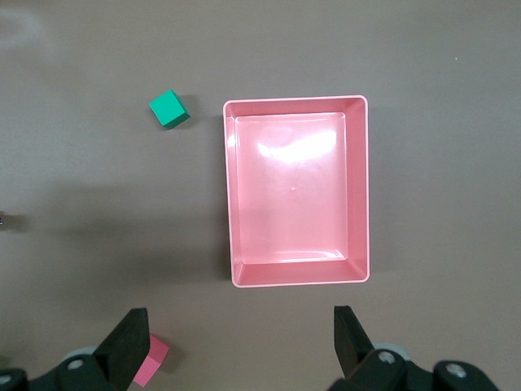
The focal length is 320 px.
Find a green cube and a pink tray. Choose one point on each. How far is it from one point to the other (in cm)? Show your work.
Green cube: pixel (171, 113), depth ≈ 57.1 cm
Pink tray: pixel (297, 151), depth ≈ 62.5 cm
Offset across the image ≈ 24.3 cm
Depth offset = 62.5 - 57.1 = 5.4 cm
Distance = √(offset across the image² + depth offset²) = √(24.3² + 5.4²) = 24.9 cm
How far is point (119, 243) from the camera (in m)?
0.644
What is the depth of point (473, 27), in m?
0.601
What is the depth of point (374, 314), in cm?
66.1
